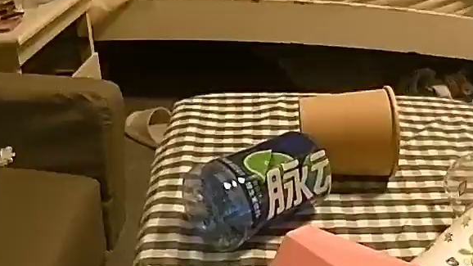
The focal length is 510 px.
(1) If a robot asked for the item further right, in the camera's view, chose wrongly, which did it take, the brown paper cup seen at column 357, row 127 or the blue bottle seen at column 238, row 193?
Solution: the blue bottle
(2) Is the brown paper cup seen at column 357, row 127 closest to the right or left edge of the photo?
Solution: right
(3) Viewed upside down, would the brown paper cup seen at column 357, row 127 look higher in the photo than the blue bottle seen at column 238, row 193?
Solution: no
